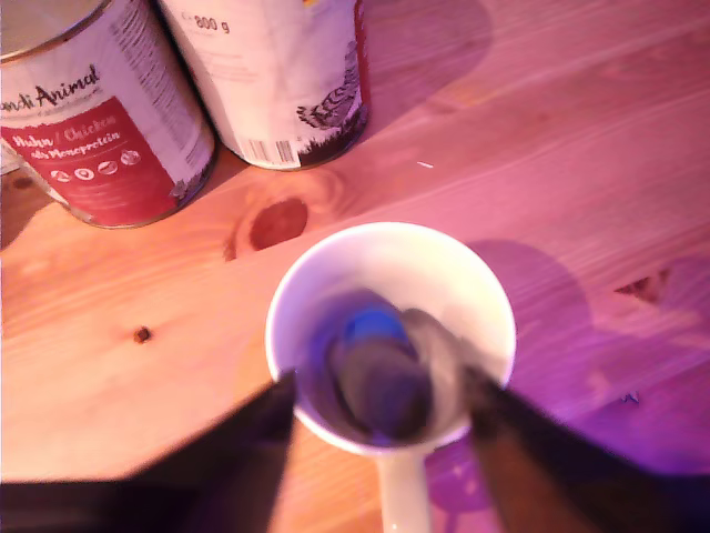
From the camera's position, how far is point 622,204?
10.71 inches

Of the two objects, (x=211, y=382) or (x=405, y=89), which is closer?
(x=211, y=382)

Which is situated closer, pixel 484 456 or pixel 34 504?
pixel 34 504

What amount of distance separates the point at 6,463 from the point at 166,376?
0.081 m

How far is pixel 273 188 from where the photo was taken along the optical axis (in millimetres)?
293

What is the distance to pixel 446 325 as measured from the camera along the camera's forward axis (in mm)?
200

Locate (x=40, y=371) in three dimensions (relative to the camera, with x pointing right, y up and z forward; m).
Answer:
(-0.160, -0.051, 0.253)

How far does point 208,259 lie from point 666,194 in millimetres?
252

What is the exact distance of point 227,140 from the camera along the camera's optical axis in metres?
0.289

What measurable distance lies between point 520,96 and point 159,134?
21.3 centimetres

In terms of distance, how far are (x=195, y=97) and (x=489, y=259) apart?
0.181 meters

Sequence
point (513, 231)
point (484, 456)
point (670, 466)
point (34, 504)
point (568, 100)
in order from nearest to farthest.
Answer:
point (34, 504) → point (484, 456) → point (670, 466) → point (513, 231) → point (568, 100)

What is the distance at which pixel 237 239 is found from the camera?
0.279 metres

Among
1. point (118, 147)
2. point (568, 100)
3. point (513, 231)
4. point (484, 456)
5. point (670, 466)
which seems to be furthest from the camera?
point (568, 100)

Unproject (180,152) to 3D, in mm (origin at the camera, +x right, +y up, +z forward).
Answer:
(-94, 63, 266)

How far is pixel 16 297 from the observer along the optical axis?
0.273 m

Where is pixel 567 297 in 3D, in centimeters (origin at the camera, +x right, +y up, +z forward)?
(10.4, -1.3, 25.1)

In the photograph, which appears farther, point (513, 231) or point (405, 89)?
point (405, 89)

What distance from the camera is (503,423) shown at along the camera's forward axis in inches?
3.78

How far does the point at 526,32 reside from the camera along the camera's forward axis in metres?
0.337

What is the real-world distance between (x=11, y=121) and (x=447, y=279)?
0.189 metres

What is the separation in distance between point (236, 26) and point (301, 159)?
0.089 m

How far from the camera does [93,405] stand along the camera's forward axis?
0.797ft
